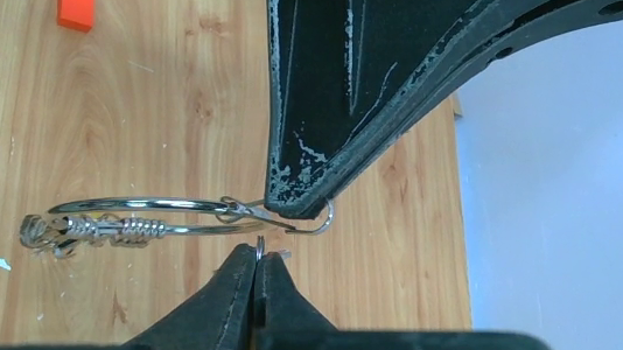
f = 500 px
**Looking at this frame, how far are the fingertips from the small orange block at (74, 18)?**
about 32.6 cm

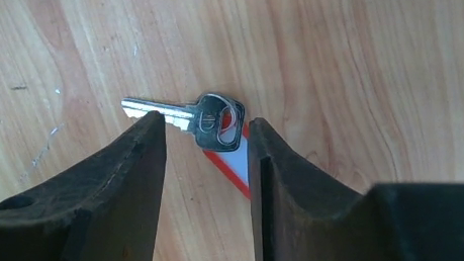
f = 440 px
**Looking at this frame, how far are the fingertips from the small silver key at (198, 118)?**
about 3.2 cm

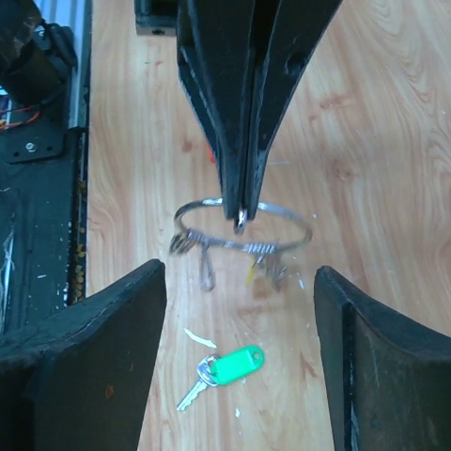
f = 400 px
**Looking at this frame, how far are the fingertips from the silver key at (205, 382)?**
about 24.3 cm

